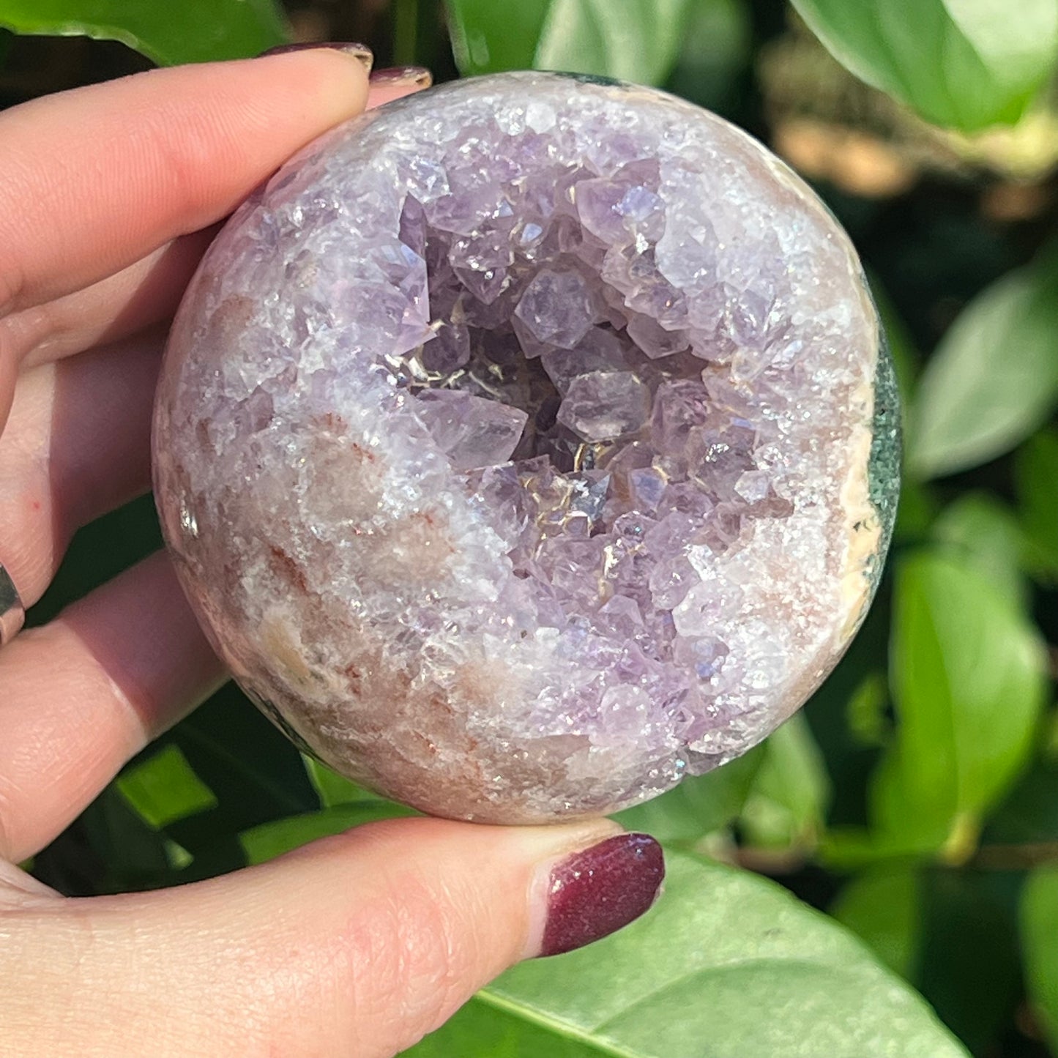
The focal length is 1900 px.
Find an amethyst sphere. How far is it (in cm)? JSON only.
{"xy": [530, 444], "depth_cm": 20.5}
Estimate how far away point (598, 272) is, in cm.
19.7
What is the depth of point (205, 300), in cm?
20.0
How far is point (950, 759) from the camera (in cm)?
30.7
